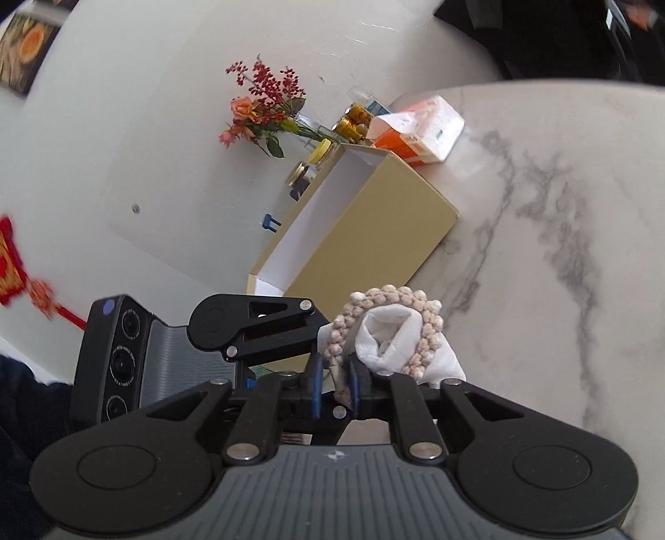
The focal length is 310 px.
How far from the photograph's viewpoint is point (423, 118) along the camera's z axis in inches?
15.99

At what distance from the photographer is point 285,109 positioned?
0.728 metres

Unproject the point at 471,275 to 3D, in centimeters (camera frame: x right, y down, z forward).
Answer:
(13.5, -1.2, 28.8)

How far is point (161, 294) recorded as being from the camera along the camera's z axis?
1.009 m

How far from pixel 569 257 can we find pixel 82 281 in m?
1.382

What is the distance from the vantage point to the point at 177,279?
0.993m

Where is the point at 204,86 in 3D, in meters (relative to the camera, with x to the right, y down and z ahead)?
(-0.385, -0.592, 0.715)

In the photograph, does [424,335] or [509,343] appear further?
[509,343]

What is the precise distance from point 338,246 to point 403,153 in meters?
0.264

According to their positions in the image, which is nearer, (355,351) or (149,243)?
(355,351)

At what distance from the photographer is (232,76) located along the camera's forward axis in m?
0.717

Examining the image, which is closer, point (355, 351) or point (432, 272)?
point (355, 351)

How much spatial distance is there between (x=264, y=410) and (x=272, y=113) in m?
0.808

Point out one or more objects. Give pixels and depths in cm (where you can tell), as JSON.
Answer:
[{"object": "tissue pack", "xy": [419, 130], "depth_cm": 40.6}, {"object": "white bag", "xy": [387, 336], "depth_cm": 12.3}, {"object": "open tan cardboard box", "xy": [373, 233], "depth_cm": 32.5}, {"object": "flower vase", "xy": [266, 103], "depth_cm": 69.9}, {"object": "bead ring", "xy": [429, 332]}]

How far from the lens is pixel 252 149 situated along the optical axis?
83.0cm

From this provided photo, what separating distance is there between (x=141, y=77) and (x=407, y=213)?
3.048 feet

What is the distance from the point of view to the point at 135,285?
97.7cm

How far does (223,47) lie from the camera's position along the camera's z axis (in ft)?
2.171
